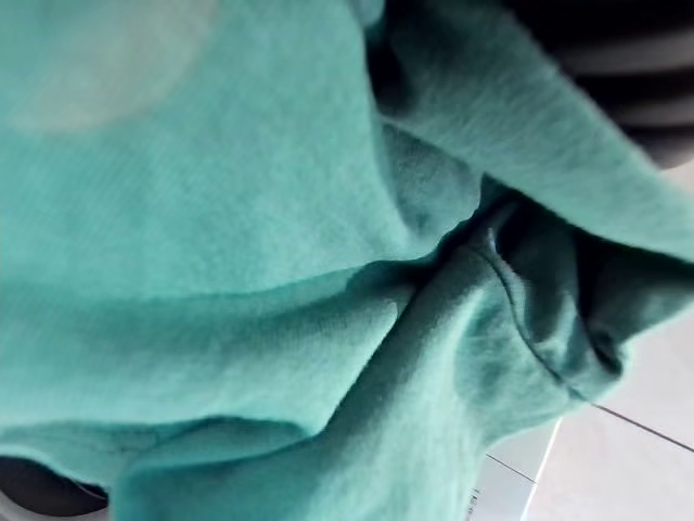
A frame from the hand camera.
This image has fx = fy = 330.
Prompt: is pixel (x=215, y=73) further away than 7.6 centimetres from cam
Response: No.

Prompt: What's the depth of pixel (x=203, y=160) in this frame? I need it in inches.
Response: 1.9

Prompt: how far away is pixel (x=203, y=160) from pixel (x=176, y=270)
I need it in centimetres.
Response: 1.9

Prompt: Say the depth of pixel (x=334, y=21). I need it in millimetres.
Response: 42

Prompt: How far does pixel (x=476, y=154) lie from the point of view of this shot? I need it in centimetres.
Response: 6.1

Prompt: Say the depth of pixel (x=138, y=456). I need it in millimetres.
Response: 61

